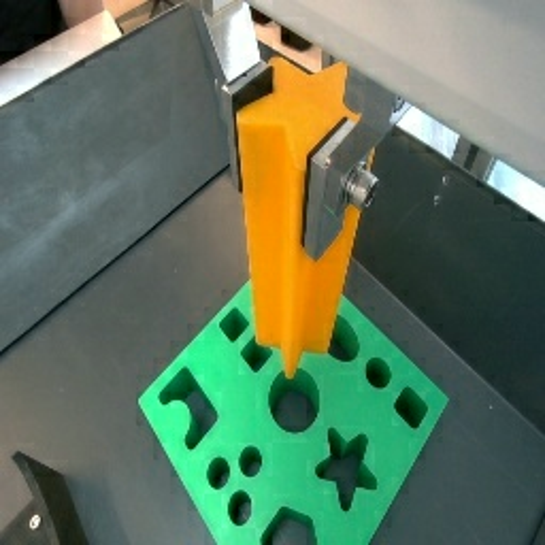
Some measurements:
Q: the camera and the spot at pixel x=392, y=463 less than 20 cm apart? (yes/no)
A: No
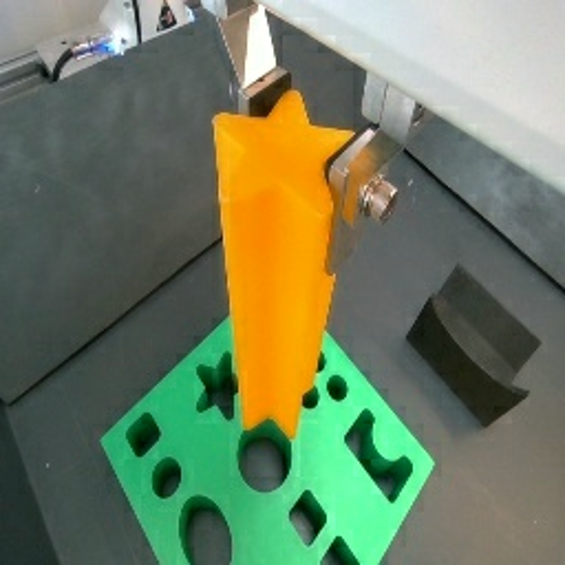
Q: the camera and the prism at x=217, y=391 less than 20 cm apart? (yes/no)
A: No
